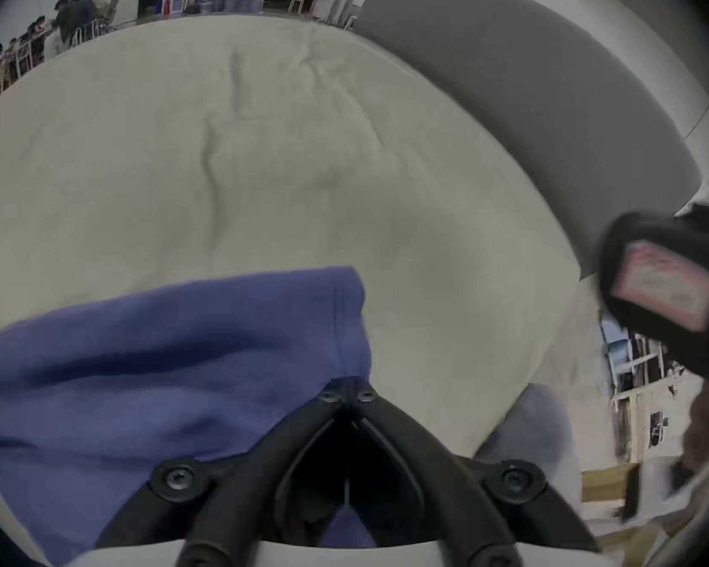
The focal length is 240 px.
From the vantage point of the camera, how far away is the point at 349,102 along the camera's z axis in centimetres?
31.0

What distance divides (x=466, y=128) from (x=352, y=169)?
455 mm

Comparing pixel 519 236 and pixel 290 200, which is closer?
pixel 290 200

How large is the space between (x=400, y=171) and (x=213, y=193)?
0.689 ft

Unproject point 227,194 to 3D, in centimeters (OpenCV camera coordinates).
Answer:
(-10.4, -7.3, 17.3)

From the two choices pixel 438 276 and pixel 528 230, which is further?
pixel 528 230

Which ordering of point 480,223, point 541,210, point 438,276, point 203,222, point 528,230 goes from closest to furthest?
point 203,222
point 438,276
point 480,223
point 528,230
point 541,210

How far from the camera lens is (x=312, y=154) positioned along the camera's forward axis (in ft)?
0.731

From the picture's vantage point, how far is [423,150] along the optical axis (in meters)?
0.322

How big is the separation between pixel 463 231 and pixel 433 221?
2.05 inches

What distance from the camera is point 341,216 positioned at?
0.213m

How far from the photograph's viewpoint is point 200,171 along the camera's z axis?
166mm

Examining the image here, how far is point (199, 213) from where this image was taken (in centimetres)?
15.9

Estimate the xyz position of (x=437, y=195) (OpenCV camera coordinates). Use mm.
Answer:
(106, -110, 284)

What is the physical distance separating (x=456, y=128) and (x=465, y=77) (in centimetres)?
34.1

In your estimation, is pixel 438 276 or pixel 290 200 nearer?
pixel 290 200

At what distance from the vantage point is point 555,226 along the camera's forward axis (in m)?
0.468

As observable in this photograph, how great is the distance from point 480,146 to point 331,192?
46.2 cm

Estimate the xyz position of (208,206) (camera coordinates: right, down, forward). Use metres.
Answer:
(-0.116, -0.061, 0.163)

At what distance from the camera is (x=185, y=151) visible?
0.540 feet

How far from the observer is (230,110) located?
20.6cm

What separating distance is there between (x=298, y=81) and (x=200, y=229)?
0.313m

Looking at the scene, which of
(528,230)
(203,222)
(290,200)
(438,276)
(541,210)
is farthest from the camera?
(541,210)
